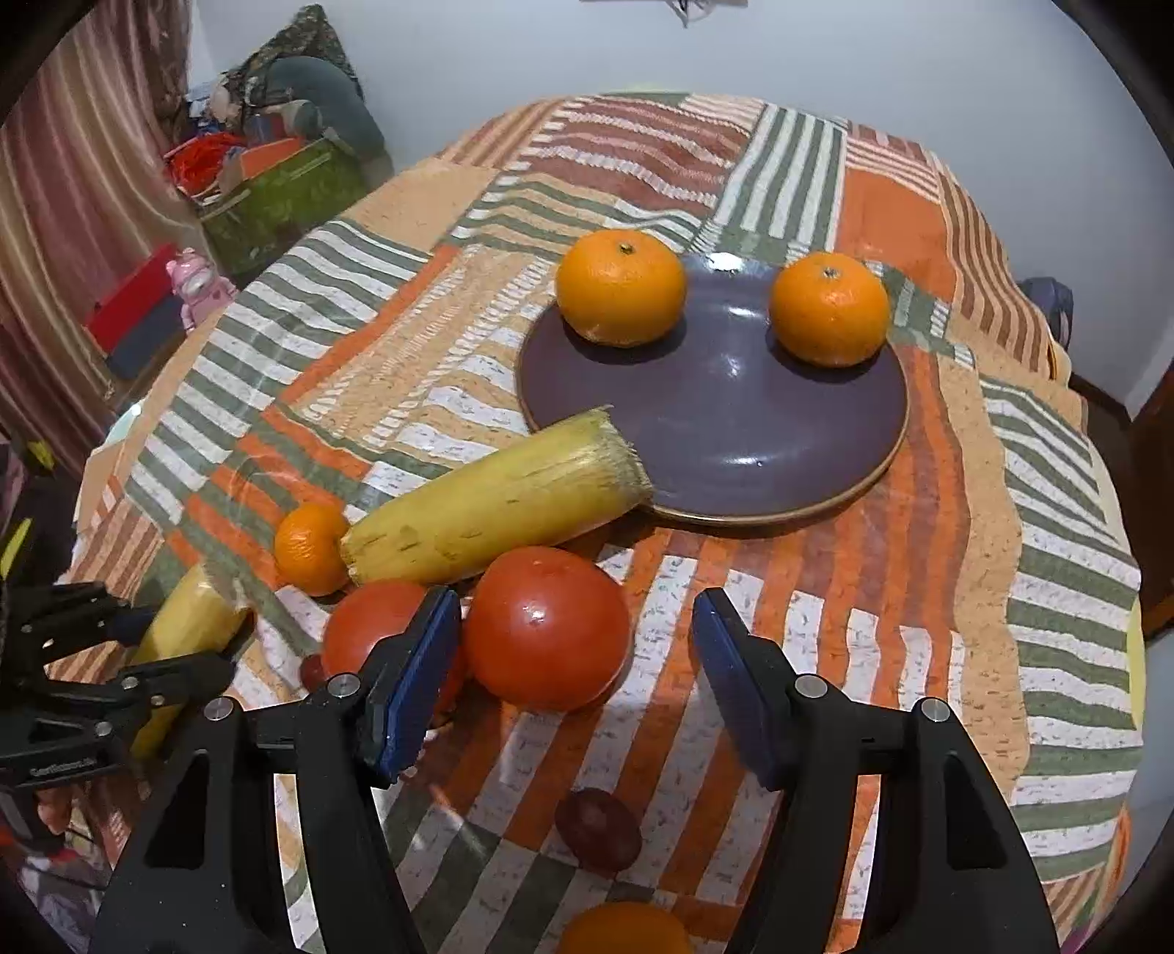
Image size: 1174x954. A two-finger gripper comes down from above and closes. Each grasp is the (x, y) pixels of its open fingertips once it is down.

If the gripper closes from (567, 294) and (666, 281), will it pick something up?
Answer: No

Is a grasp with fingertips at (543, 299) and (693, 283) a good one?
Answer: Yes

